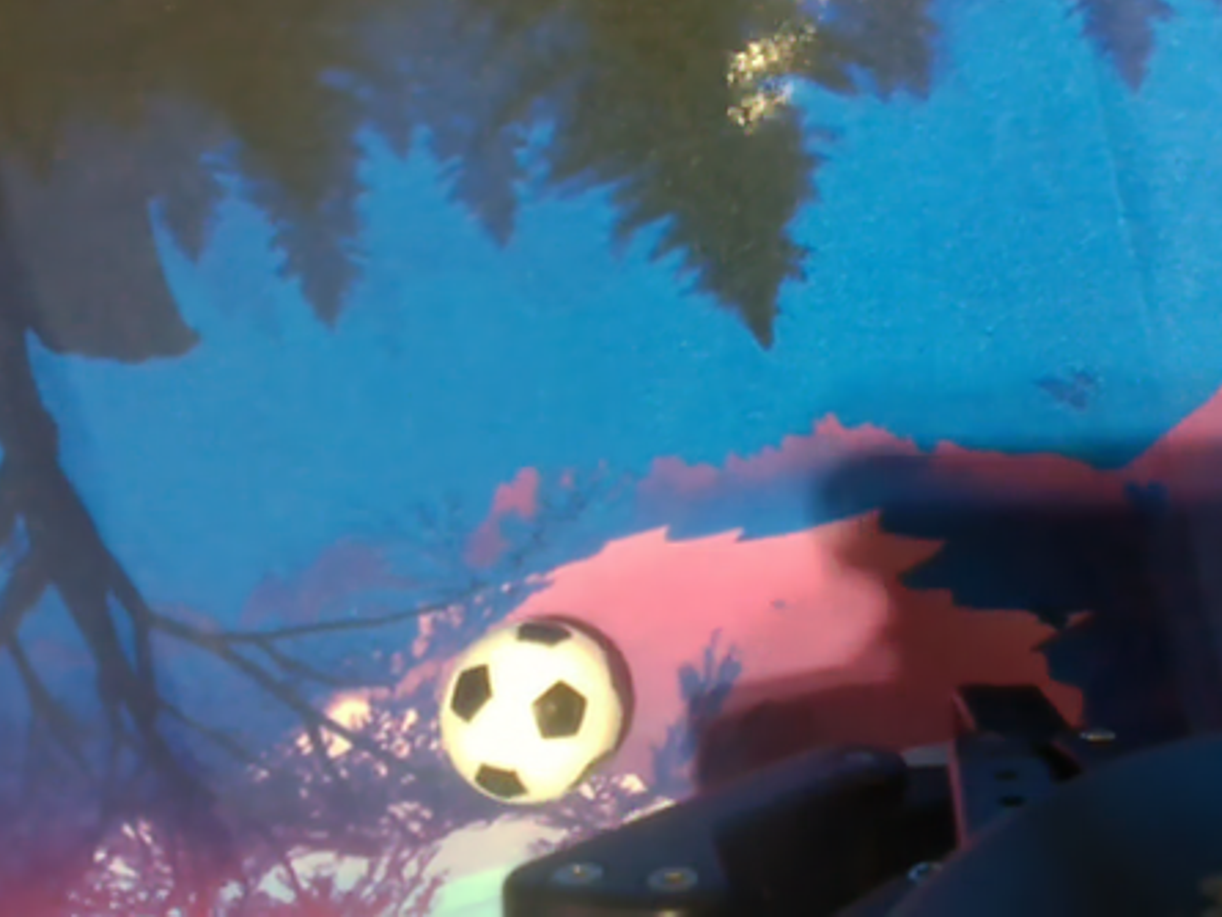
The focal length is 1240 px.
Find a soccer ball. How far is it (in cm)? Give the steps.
Pixel: (539, 698)
Endpoints: (471, 645), (593, 768)
Size in the image = sqrt((593 - 471)^2 + (768 - 645)^2) = 173 px
Actual size: about 3.4 cm
Distance from the camera = focal length * actual size / size in the image = 1240 * 3.4 / 173 = 24.4 cm
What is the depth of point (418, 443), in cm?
26.2
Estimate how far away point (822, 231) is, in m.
0.253
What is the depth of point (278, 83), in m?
0.253
